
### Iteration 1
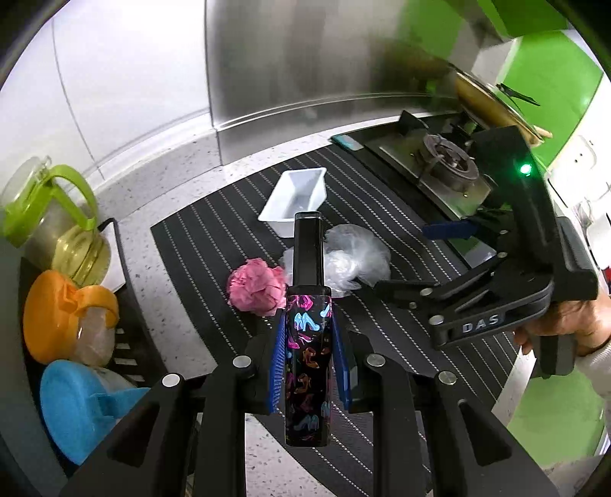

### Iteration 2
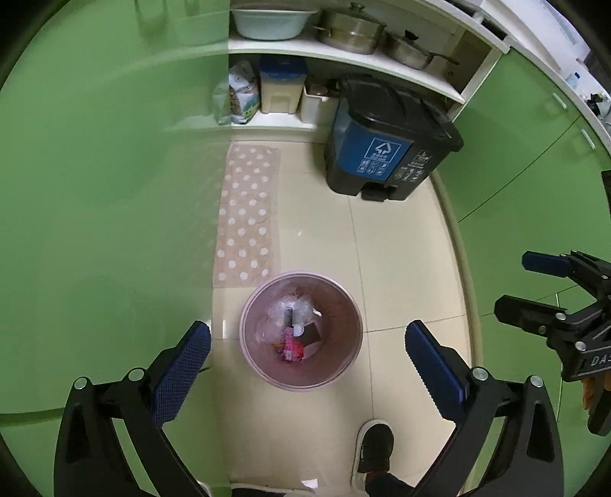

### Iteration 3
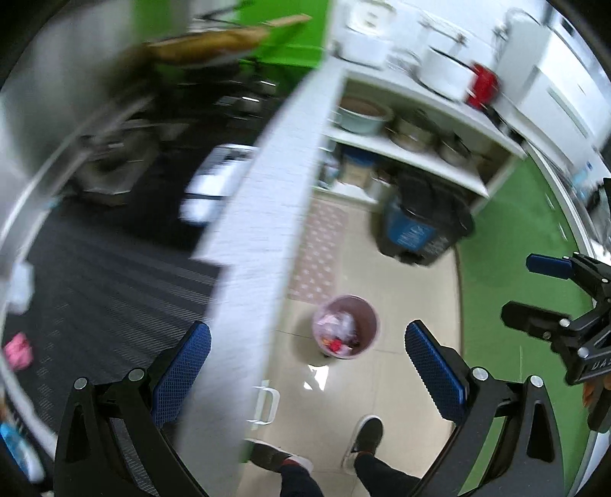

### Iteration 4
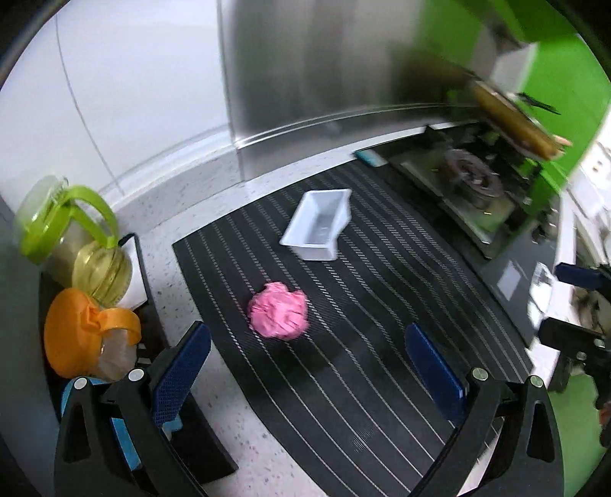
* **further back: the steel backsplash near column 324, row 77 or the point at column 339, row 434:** steel backsplash near column 324, row 77
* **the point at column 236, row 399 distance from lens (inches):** 7.1
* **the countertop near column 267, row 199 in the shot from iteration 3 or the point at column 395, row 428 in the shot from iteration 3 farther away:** point at column 395, row 428 in the shot from iteration 3
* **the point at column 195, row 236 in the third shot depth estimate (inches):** 9.2
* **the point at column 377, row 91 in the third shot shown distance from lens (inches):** 37.3
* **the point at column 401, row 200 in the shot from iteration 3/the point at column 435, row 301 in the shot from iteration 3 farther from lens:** point at column 435, row 301 in the shot from iteration 3
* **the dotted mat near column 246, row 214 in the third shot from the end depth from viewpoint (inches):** 30.0
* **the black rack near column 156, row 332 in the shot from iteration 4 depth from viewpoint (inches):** 7.9
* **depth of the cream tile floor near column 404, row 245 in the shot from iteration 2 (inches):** 32.6
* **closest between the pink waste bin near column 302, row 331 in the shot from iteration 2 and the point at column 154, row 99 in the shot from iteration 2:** point at column 154, row 99 in the shot from iteration 2
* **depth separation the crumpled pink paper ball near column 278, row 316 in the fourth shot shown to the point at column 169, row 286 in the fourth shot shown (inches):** 1.8
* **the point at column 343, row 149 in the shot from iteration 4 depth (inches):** 14.5
